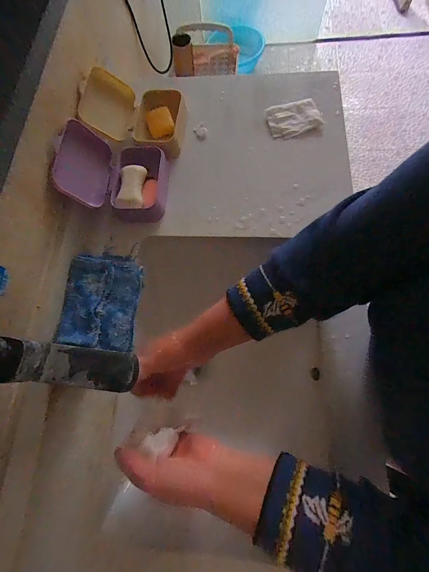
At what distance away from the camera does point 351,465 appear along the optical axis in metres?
0.28

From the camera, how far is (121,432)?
383 mm

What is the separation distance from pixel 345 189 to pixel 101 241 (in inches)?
16.75

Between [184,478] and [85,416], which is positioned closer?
[184,478]

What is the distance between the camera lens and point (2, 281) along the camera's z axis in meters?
0.32

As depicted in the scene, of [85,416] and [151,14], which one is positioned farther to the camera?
[151,14]

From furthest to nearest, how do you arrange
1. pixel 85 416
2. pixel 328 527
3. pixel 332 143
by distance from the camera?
pixel 332 143 → pixel 85 416 → pixel 328 527

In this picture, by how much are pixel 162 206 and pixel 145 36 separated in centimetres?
80.6

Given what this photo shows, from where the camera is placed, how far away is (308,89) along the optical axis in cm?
54.0

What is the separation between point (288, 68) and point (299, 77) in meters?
1.45

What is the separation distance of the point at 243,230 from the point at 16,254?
34.7cm

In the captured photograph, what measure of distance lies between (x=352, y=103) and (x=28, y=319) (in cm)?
203.8

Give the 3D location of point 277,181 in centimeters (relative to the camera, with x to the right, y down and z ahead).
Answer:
(11.2, -18.5, 46.2)

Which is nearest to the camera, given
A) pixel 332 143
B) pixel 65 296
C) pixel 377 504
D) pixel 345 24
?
pixel 377 504

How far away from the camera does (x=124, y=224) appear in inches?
17.43

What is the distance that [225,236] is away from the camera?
44.4 cm

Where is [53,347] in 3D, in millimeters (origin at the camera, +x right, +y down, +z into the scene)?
(-181, 69, 293)

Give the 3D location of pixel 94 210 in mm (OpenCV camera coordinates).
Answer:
(-197, -124, 426)

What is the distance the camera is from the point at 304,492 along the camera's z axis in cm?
23.8

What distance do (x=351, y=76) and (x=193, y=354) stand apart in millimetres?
2154

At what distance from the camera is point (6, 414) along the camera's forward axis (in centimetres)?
33.5

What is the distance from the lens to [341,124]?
493 mm
